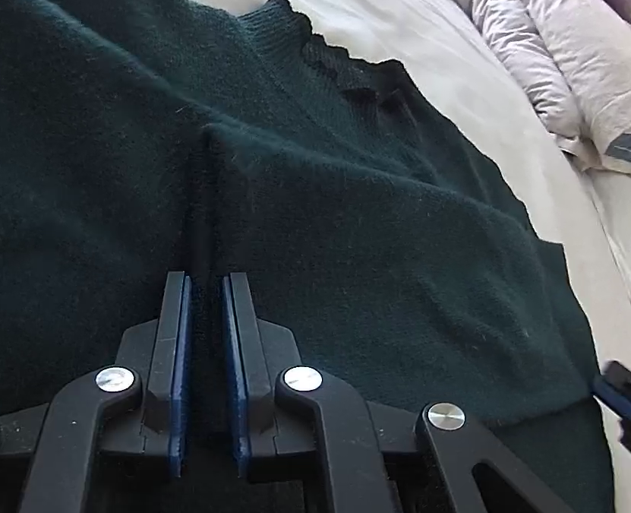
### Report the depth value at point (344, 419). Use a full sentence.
Relative to the camera, point (344, 419) sits at a depth of 7.4cm.

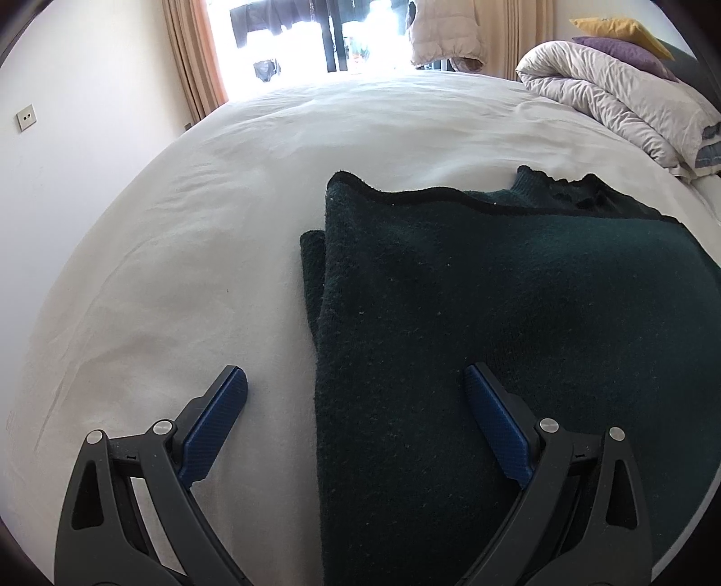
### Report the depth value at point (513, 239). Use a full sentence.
Relative to the camera, point (513, 239) sits at a depth of 15.6cm.

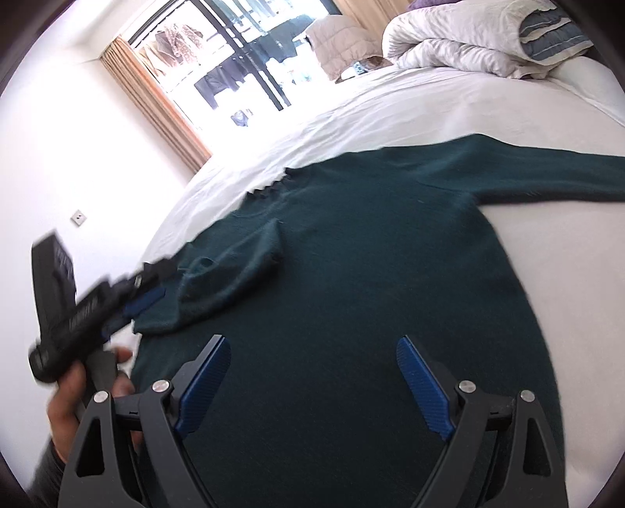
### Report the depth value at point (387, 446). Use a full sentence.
Relative to the camera, point (387, 446) sits at a depth of 11.5cm.

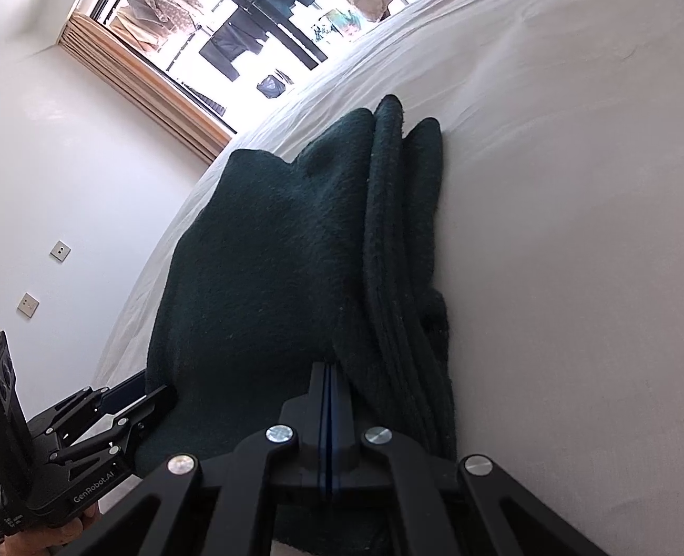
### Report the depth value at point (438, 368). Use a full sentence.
Relative to the camera, point (438, 368) sits at a depth of 9.8cm.

